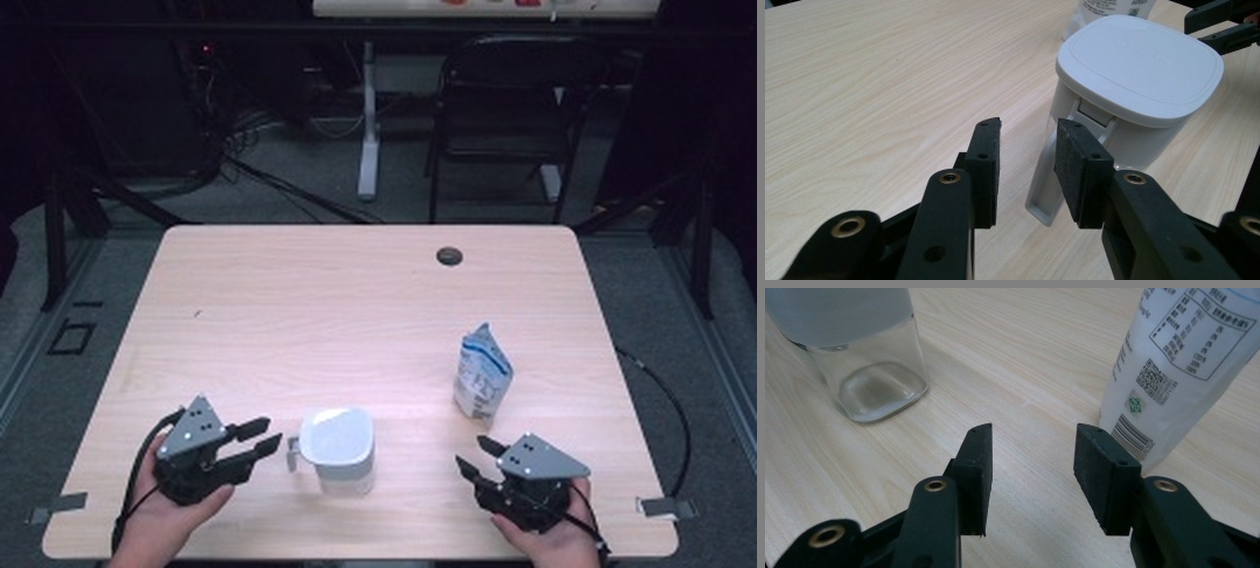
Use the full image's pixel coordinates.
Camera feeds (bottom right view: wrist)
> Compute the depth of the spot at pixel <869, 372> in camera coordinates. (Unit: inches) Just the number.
6.6
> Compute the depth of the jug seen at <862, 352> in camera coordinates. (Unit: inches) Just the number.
6.2
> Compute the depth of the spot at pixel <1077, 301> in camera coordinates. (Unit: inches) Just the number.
14.4
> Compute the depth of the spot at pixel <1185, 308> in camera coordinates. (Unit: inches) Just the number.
4.4
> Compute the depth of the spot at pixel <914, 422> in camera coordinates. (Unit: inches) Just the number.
7.7
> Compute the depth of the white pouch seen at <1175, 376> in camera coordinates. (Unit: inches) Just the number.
4.5
